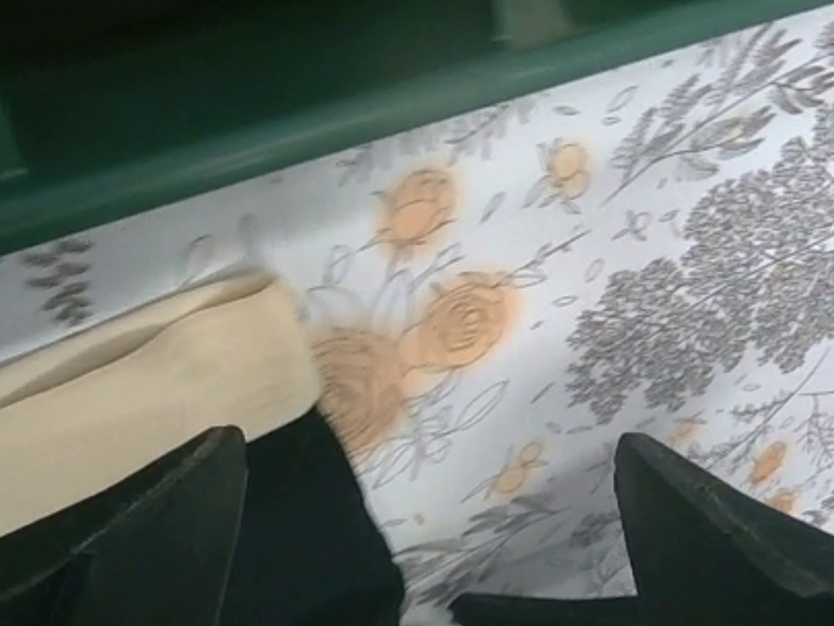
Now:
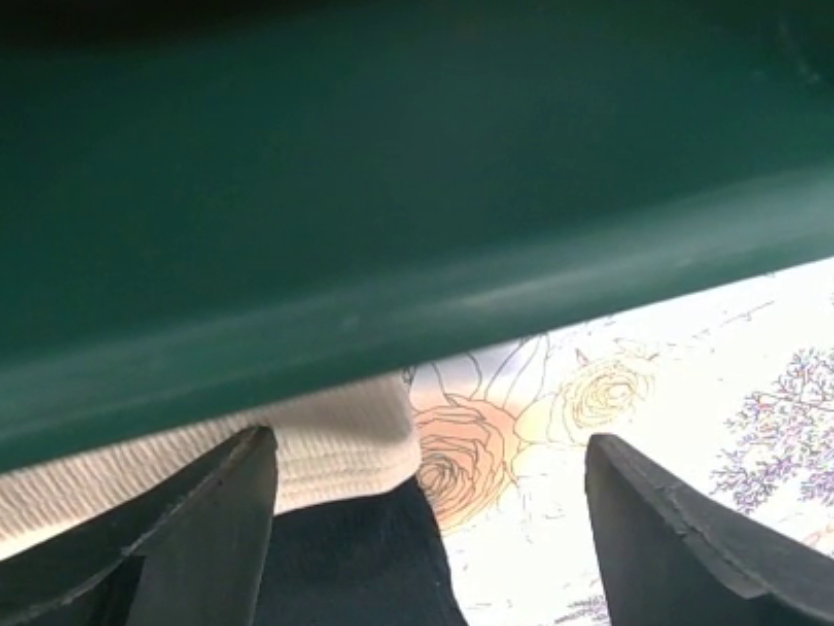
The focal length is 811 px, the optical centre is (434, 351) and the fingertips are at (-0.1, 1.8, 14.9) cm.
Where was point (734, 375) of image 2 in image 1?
[566, 299]
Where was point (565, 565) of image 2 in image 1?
[460, 480]
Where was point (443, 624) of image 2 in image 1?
[366, 544]
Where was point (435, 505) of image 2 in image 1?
[338, 430]
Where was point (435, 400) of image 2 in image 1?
[327, 334]
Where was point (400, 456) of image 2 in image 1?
[304, 387]
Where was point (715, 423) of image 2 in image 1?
[559, 341]
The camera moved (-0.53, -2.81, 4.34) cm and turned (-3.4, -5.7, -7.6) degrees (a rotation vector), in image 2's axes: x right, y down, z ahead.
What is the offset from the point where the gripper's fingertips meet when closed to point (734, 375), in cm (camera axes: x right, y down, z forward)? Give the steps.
Same point in image 1: (566, 299)
Lens distortion: small
With the camera's turn undone = (566, 299) rotated by (3.4, 5.7, 7.6) degrees = (660, 273)
Parallax in y = 273 - 375 = -102 px
Pixels from centre = 273 - 351 = -78 px
Depth = (focal length × move down - pixels from centre × move ahead) / parallax = (811 × (-2.81) - (-78) × 4.34) / (-102) = (-2278.91 - (-338.52)) / (-102) = -1940.39 / (-102) = 19.0 cm
Right of the camera = (x - centre x) × depth / focal length = (734 - 434) × 19.0 / 811 = 7.0 cm
Down from the camera = (y - centre y) × depth / focal length = (375 - 351) × 19.0 / 811 = 0.6 cm
From the fingertips = (right, down, depth) - fingertips = (7.0, 0.6, 19.0) - (-0.1, 1.8, 14.9) = (7.1, -1.2, 4.1) cm
Between the fingers? no
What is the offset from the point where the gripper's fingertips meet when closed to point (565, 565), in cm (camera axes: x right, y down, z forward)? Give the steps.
Same point in image 1: (460, 480)
Lens distortion: small
With the camera's turn undone = (460, 480) rotated by (3.4, 5.7, 7.6) degrees = (526, 440)
Parallax in y = 440 - 565 = -125 px
Pixels from centre = 440 - 351 = 89 px
Depth = (focal length × move down - pixels from centre × move ahead) / parallax = (811 × (-2.81) - 89 × 4.34) / (-125) = (-2278.91 - 386.26) / (-125) = -2665.17 / (-125) = 21.3 cm
Right of the camera = (x - centre x) × depth / focal length = (565 - 434) × 21.3 / 811 = 3.4 cm
Down from the camera = (y - centre y) × depth / focal length = (565 - 351) × 21.3 / 811 = 5.6 cm
From the fingertips = (right, down, depth) - fingertips = (3.4, 5.6, 21.3) - (-0.1, 1.8, 14.9) = (3.5, 3.8, 6.4) cm
Between the fingers? no
